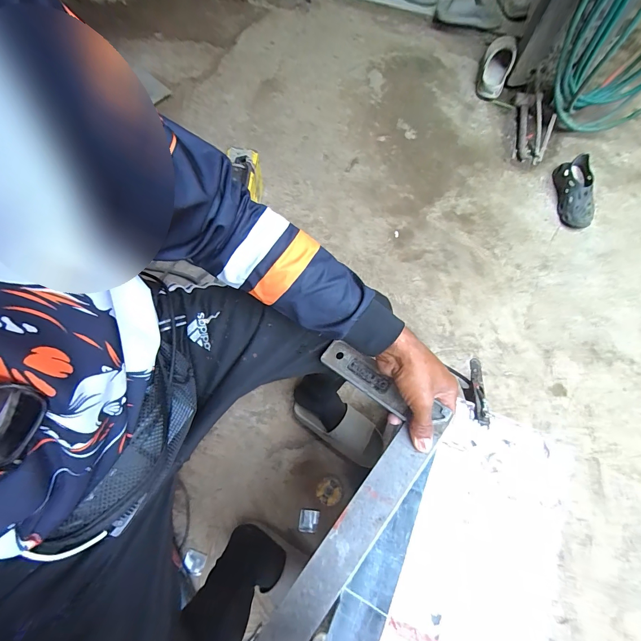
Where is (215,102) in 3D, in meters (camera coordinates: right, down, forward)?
(-0.421, -0.870, 1.302)

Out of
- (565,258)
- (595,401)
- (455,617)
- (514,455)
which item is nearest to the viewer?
(455,617)

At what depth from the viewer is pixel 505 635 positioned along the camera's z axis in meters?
0.535

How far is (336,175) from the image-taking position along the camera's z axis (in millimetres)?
1220

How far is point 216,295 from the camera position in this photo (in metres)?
0.478

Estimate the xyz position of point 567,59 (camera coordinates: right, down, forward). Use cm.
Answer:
(93.9, -99.2, 123.8)

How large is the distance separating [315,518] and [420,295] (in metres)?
0.725

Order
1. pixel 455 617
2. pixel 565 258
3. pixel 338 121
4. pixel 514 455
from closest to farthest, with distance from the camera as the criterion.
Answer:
1. pixel 455 617
2. pixel 514 455
3. pixel 565 258
4. pixel 338 121

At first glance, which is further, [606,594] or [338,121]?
[338,121]

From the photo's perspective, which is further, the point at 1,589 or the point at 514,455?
the point at 514,455

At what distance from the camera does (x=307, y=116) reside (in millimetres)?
1280

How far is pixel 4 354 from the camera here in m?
0.177

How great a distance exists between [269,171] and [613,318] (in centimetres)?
130.0

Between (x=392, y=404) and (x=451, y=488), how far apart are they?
30.7 centimetres

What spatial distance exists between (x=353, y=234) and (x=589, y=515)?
1.060 meters

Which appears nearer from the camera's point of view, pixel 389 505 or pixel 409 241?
pixel 389 505

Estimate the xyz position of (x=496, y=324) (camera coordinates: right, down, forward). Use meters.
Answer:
(0.569, 0.014, 1.054)

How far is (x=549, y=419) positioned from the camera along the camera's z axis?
3.108ft

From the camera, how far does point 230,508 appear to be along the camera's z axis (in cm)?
85.7

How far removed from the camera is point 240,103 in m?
1.244

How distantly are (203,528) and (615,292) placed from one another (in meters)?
1.465

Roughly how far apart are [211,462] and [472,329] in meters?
0.875

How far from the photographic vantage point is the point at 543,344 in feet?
3.376
